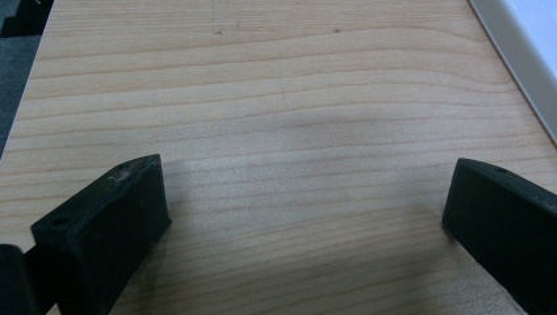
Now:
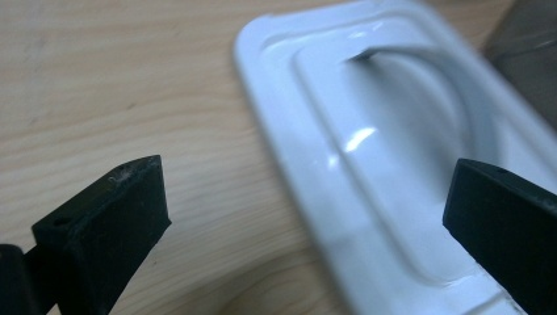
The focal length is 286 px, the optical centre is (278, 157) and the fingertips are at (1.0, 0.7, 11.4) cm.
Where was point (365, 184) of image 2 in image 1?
out of view
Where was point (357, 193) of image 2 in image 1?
out of view
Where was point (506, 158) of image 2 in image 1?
out of view
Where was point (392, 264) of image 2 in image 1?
out of view
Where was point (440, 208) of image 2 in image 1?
out of view
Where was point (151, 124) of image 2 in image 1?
[365, 56]
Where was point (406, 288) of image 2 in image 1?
out of view
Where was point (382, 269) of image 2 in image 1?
out of view
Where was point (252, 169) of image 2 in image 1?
[519, 140]
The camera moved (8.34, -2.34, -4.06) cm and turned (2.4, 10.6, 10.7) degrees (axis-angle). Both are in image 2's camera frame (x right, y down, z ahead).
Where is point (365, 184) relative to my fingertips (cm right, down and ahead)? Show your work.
Match in image 1: out of view, so can't triangulate
Estimated depth ≈ 16.7 cm
Right of the camera = (x - centre x) * depth / focal length = (365 - 278) * 16.7 / 286 = 5.1 cm
Down from the camera = (y - centre y) * depth / focal length = (184 - 157) * 16.7 / 286 = 1.6 cm
Offset = (right, down, depth) - fingertips = (5.1, 1.6, 16.7) - (1.0, 0.7, 11.4) = (4.1, 0.9, 5.3) cm
Would the fingertips close on that exact spot? no
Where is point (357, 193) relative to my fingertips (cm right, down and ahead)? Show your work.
Match in image 1: out of view, so can't triangulate
Estimated depth ≈ 16.4 cm
Right of the camera = (x - centre x) * depth / focal length = (357 - 278) * 16.4 / 286 = 4.5 cm
Down from the camera = (y - centre y) * depth / focal length = (193 - 157) * 16.4 / 286 = 2.1 cm
Offset = (right, down, depth) - fingertips = (4.5, 2.1, 16.4) - (1.0, 0.7, 11.4) = (3.5, 1.4, 5.0) cm
Would the fingertips close on that exact spot? no
